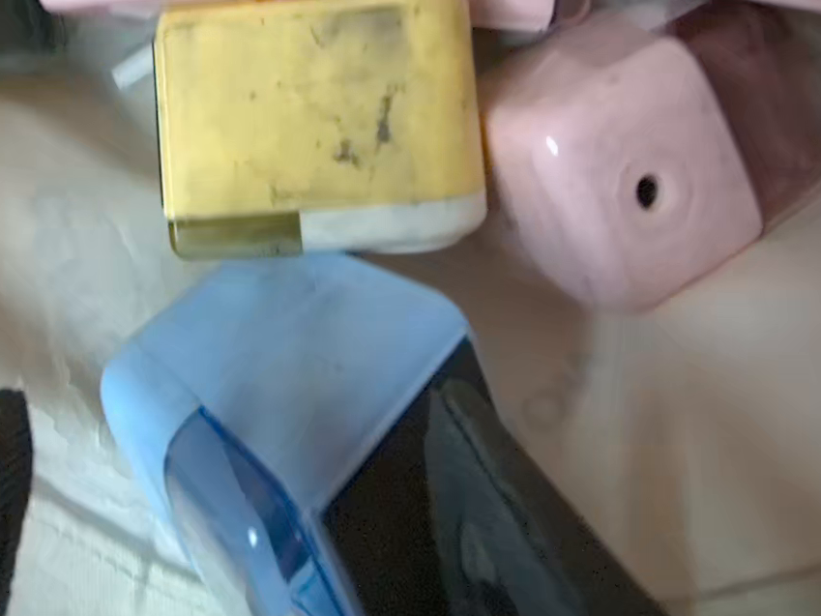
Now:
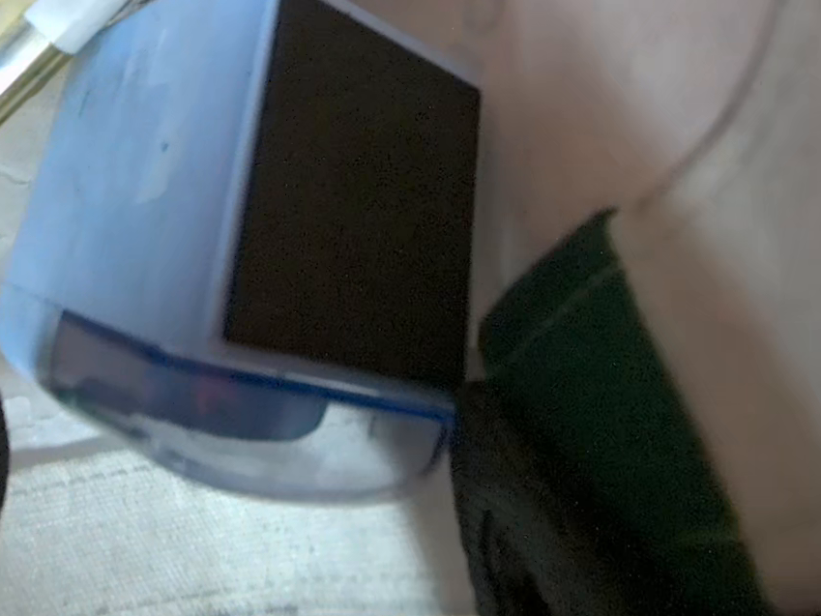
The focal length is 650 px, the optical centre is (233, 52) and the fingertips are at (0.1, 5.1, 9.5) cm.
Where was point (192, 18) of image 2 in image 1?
[393, 304]
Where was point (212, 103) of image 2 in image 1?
[384, 371]
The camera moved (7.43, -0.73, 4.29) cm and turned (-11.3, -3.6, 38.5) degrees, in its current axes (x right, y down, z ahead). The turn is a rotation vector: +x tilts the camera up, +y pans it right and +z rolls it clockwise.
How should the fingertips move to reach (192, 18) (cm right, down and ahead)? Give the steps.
In image 1: (393, 304)
Lens distortion: small
With the camera's turn undone = (393, 304) rotated by (11.3, 3.6, -38.5) degrees = (508, 16)
Shift in x = 508 − 192 = 316 px
Pixels from centre = 508 − 233 = 275 px
Depth = (focal length × move right − pixels from centre × move ahead) ÷ shift = (650 × 7.43 − 275 × 4.29) ÷ 316 = (4829.5 − 1179.75) ÷ 316 = 3649.75 ÷ 316 = 11.5 cm
Right of the camera = (x − centre x) × depth ÷ focal length = (192 − 233) × 11.5 ÷ 650 = -0.7 cm
Down from the camera = (y − centre y) × depth ÷ focal length = (18 − 52) × 11.5 ÷ 650 = -0.6 cm
From the fingertips = (right, down, depth) − fingertips = (-0.7, -0.6, 11.5) − (0.1, 5.1, 9.5) = (-0.8, -5.7, 2.0) cm
Between the fingers? no
